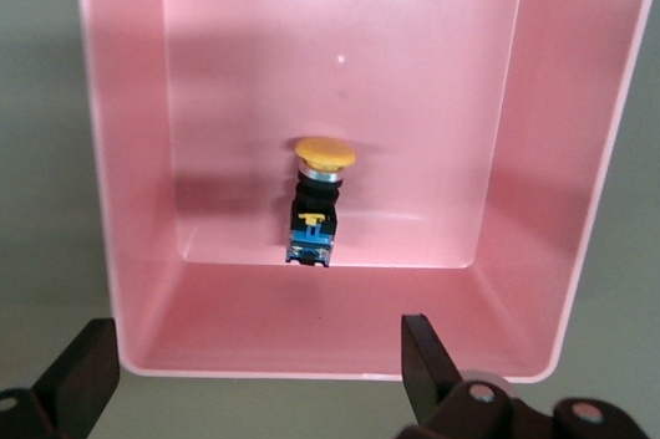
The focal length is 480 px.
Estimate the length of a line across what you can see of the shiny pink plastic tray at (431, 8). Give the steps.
Real span: about 24.2 cm
Opposite edges: (94, 115), (619, 115)
Apparent span = 619 - 94 = 525 px
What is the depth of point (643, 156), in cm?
32.9
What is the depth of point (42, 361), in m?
0.384
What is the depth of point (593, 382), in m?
0.393
